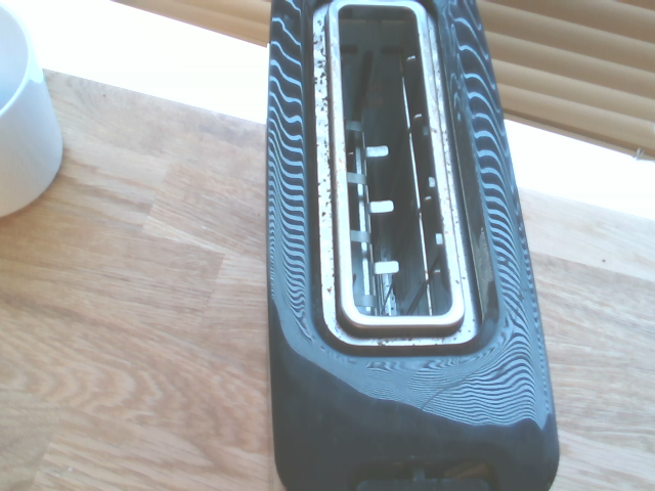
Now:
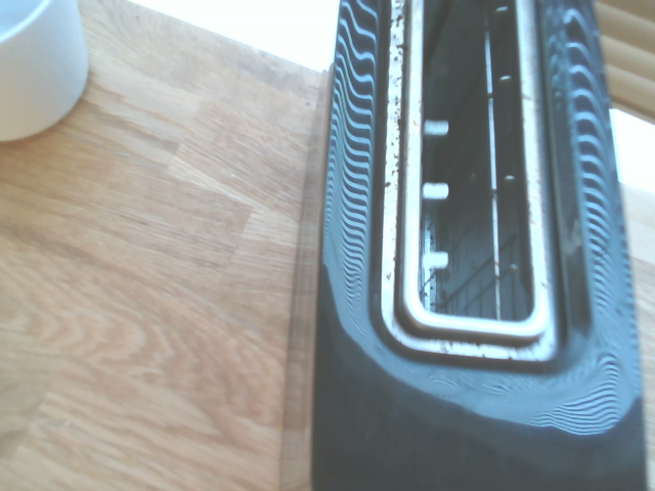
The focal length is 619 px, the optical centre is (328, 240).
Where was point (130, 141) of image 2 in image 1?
[107, 207]
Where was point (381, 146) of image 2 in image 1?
[313, 183]
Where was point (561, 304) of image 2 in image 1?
[474, 296]
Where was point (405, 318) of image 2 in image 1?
[346, 322]
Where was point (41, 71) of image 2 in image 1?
[21, 152]
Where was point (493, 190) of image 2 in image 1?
[418, 210]
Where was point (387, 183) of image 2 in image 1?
[322, 213]
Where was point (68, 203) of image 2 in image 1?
[54, 268]
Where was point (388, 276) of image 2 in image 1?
[329, 290]
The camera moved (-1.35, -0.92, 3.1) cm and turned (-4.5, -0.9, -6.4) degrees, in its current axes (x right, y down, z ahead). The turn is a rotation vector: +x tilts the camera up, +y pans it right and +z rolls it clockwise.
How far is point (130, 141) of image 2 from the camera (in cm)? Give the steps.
Match in image 1: (107, 207)
Lens distortion: small
Without the rotation = (107, 207) rotated by (4.5, 0.9, 6.4) degrees = (124, 134)
Shift in y = 134 - 141 = -7 px, too small to triangulate
Depth by eye ≈ 33.1 cm
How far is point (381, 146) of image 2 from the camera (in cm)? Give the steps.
Match in image 1: (313, 183)
Lens distortion: small
Without the rotation = (313, 183) rotated by (4.5, 0.9, 6.4) degrees = (332, 133)
Shift in x = 332 - 381 = -49 px
Pixels from centre = 332 - 328 = 4 px
Depth = (focal length × move right - pixels from centre × move ahead) / shift = (619 × (-1.35) - 4 × 3.1) / (-49) = (-835.65 - 12.4) / (-49) = -848.05 / (-49) = 17.3 cm
